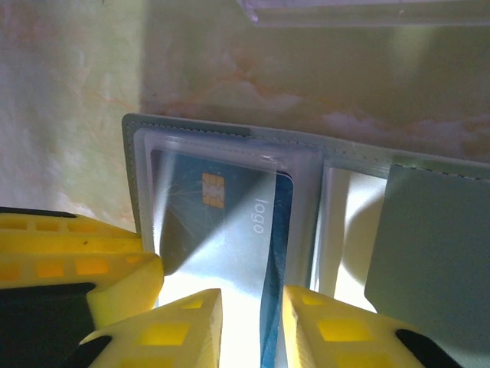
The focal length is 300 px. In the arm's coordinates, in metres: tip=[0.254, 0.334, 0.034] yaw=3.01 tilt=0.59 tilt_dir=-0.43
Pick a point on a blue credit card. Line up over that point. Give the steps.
Blue credit card: pixel (222, 230)
Where the gripper would land: (262, 290)
Error right in the image ≈ -0.016 m
Error up in the image ≈ 0.019 m
Image right, in the arm's axes = (cos(yaw), sin(yaw)) = (cos(3.01), sin(3.01)) = (-0.991, 0.131)
Image up, in the arm's axes = (-sin(yaw), cos(yaw)) = (-0.131, -0.991)
Move = error right · image right + error up · image up = -0.016 · (-0.991, 0.131) + 0.019 · (-0.131, -0.991) = (0.013, -0.021) m
Goal = tip + move = (0.254, 0.334) + (0.013, -0.021) = (0.267, 0.313) m
Distance to move = √(0.013² + (-0.021)²) = 0.025 m
Lined up to begin with (within 0.02 m)? 0.025 ≥ 0.02, so no
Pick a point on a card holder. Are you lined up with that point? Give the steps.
Card holder: pixel (429, 230)
Where the gripper would land: (262, 290)
Error right in the image ≈ 0.044 m
Error up in the image ≈ 0.028 m
Image right, in the arm's axes = (cos(yaw), sin(yaw)) = (cos(3.01), sin(3.01)) = (-0.991, 0.131)
Image up, in the arm's axes = (-sin(yaw), cos(yaw)) = (-0.131, -0.991)
Move = error right · image right + error up · image up = 0.044 · (-0.991, 0.131) + 0.028 · (-0.131, -0.991) = (-0.047, -0.022) m
Goal = tip + move = (0.254, 0.334) + (-0.047, -0.022) = (0.207, 0.312) m
Distance to move = √((-0.047)² + (-0.022)²) = 0.052 m
Lined up (within 0.02 m)? 0.052 ≥ 0.02, so no
